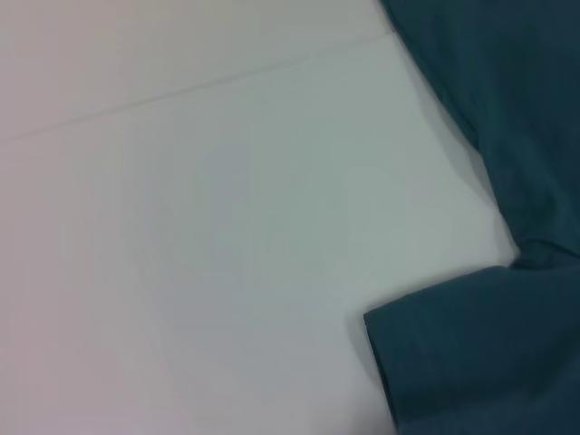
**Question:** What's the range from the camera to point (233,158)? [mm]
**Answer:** I'd estimate 278 millimetres.

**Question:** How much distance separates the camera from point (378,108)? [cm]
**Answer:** The camera is 28.0 centimetres from point (378,108).

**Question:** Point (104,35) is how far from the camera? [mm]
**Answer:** Point (104,35) sits about 336 millimetres away.

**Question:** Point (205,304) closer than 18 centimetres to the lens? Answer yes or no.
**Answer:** no

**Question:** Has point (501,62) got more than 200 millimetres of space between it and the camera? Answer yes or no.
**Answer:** yes

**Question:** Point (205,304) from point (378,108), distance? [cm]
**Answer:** About 13.0 centimetres.

